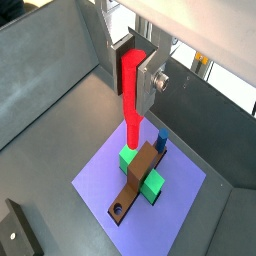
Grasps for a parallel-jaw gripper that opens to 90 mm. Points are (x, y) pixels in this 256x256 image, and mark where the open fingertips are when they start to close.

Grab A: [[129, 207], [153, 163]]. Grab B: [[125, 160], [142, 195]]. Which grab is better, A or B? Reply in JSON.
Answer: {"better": "B", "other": "finger_hits_object"}

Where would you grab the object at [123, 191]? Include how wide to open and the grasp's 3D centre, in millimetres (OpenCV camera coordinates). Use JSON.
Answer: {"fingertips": [[129, 160], [162, 197]], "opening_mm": 86, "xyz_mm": [41, 78, 320]}

